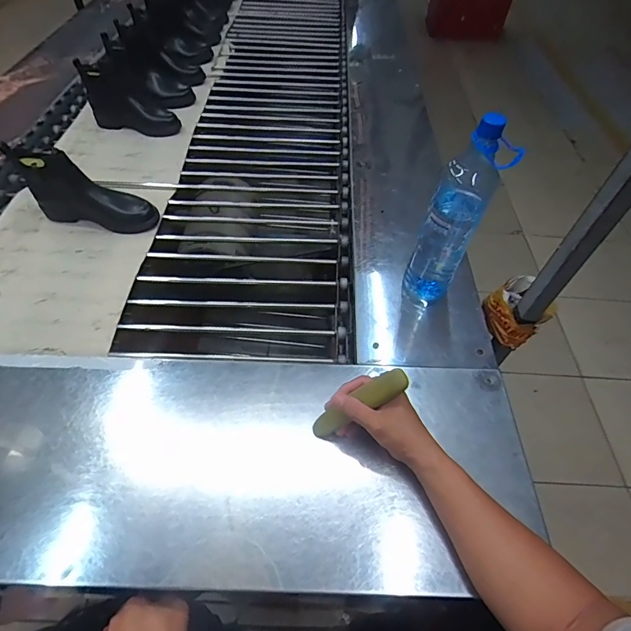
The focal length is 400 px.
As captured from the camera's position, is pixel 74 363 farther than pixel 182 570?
Yes

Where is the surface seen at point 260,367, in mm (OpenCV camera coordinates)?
(-87, 83, 624)

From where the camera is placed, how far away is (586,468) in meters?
1.364

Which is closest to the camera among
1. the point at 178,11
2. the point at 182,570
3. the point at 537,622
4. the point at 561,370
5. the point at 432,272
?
the point at 537,622

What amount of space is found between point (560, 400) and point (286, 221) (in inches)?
48.80

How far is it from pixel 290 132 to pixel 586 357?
1.420 metres

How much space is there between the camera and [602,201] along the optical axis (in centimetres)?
48.6

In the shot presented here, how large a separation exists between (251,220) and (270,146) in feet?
0.969

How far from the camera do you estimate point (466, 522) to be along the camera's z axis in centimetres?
45.5

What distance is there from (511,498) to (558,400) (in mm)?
1155

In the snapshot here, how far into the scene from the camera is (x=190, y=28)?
4.377 ft

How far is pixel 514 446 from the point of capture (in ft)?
1.826

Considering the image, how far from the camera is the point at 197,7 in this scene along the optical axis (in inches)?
56.60

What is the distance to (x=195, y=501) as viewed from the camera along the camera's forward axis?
50.4cm

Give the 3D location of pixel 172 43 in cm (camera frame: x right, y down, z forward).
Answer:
(-45.7, -87.1, 126.7)

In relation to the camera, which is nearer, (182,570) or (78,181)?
(182,570)

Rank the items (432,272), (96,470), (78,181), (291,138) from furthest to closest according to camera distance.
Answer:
(291,138) → (78,181) → (432,272) → (96,470)

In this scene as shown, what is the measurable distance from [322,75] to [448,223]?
103.4 cm

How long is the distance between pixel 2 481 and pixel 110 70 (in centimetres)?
97.5

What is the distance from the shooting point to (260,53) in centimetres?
142.3

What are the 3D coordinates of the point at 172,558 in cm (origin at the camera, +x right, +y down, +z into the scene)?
(-16.9, 28.7, 46.8)

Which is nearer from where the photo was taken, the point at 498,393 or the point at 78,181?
the point at 498,393

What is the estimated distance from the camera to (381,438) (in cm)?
49.7
